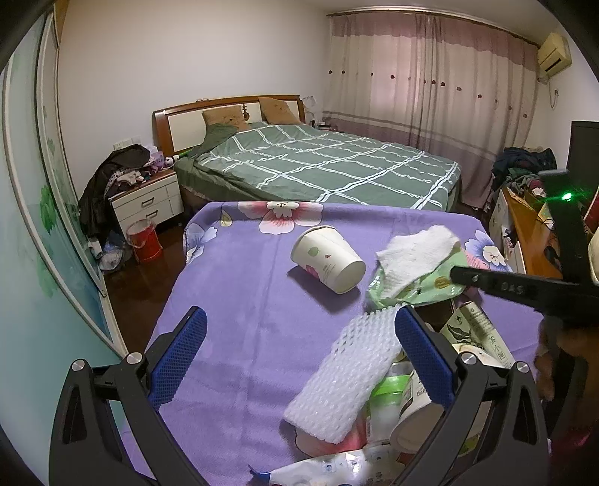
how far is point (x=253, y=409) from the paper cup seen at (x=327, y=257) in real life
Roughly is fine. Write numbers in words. twenty centimetres
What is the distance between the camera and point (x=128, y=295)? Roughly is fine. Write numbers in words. one hundred twenty centimetres
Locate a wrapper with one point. (x=422, y=283)
